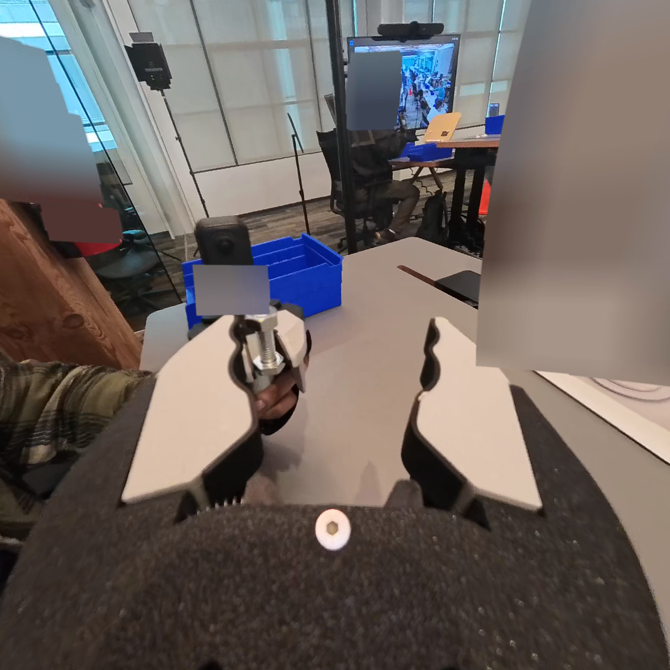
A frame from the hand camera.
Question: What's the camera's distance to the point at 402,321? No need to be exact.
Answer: 0.5 m

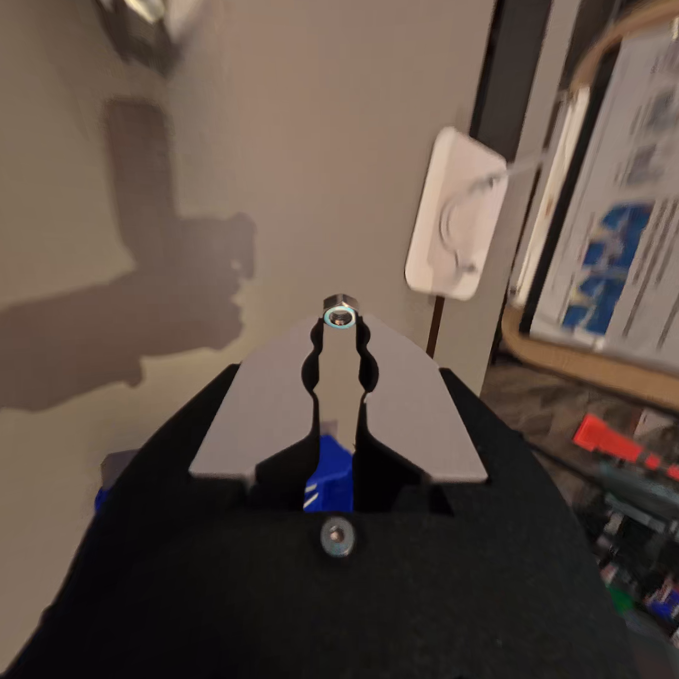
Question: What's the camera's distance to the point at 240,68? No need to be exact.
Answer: 0.3 m

